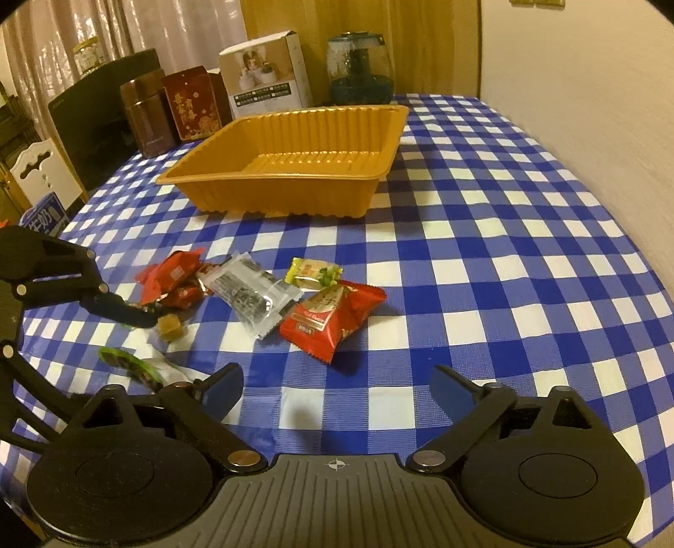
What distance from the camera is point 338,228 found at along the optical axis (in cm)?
30.3

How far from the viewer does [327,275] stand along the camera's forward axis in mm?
251

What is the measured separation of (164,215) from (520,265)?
1.423 feet

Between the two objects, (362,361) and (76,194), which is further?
(76,194)

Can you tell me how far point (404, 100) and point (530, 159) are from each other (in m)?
0.34

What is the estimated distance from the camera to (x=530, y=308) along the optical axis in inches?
8.24

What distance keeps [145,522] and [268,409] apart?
0.16 metres

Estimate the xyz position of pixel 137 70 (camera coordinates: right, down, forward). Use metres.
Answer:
(-0.622, -0.694, 0.654)

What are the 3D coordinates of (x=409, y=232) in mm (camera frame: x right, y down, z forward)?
(68, -55, 286)

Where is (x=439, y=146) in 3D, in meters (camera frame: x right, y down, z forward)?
(0.151, -0.214, 0.412)

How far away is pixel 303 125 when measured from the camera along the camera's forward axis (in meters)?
0.41

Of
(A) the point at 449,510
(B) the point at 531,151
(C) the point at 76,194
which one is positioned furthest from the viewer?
(C) the point at 76,194

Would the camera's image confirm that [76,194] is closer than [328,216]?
No

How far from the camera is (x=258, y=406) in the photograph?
0.19m

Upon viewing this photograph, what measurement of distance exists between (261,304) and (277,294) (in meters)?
0.01

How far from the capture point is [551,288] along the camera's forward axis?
21.8 centimetres

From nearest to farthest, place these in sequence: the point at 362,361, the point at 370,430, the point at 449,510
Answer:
1. the point at 449,510
2. the point at 370,430
3. the point at 362,361

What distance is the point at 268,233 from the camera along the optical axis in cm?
31.5

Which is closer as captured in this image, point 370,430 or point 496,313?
point 370,430

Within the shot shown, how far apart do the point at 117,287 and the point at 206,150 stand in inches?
8.57

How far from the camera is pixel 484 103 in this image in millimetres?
554

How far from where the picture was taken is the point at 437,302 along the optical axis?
0.749ft

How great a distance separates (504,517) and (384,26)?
0.75 meters
